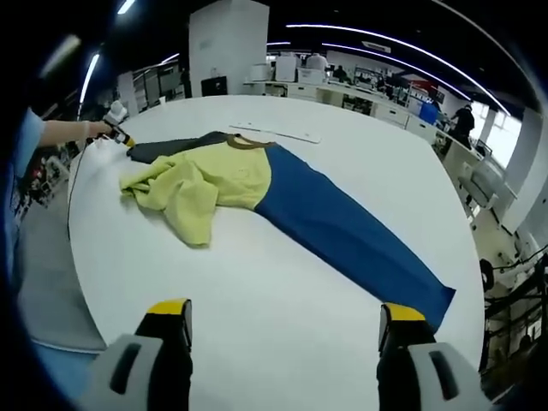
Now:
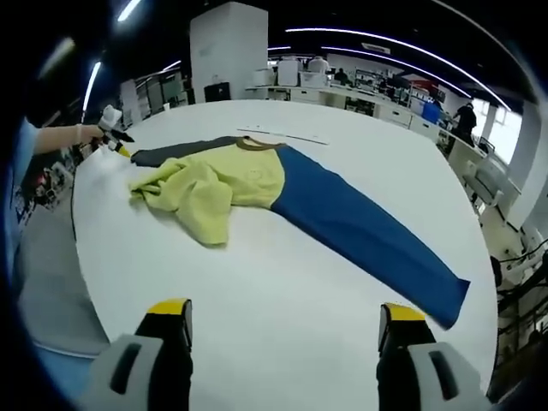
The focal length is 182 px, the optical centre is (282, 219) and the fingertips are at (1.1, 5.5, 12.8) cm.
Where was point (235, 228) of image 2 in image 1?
[219, 229]
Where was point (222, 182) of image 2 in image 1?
[207, 182]
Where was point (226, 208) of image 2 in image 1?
[211, 208]
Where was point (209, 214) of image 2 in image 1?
[194, 214]
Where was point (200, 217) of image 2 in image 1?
[185, 216]
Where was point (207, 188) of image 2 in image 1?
[193, 188]
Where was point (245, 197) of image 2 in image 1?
[230, 197]
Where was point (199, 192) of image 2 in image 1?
[186, 191]
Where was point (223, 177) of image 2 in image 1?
[208, 177]
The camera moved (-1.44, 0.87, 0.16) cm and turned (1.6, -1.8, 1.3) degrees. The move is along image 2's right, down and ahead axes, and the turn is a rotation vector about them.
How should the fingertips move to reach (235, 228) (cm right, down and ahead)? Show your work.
Same point in image 1: (219, 229)
Lens distortion: too large to triangulate
Estimated depth ≈ 22.7 cm
Right of the camera = (x − centre x) × depth / focal length = (235 − 282) × 22.7 / 182 = -5.9 cm
Down from the camera = (y − centre y) × depth / focal length = (228 − 219) × 22.7 / 182 = 1.1 cm
Offset = (right, down, depth) − fingertips = (-5.9, 1.1, 22.7) − (1.1, 5.5, 12.8) = (-7.0, -4.4, 9.9) cm
Between the fingers? no
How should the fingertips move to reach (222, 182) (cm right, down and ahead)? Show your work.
Same point in image 1: (207, 182)
Lens distortion: small
With the camera's turn undone = (207, 182) rotated by (-1.6, 1.8, -1.3) degrees = (213, 189)
Parallax in x = 213 − 222 = -9 px, too small to triangulate
Estimated depth ≈ 24.2 cm
Right of the camera ≈ -8.5 cm
Down from the camera ≈ -5.2 cm
Offset = (right, down, depth) − fingertips = (-8.5, -5.2, 24.2) − (1.1, 5.5, 12.8) = (-9.6, -10.7, 11.4) cm
Between the fingers? no
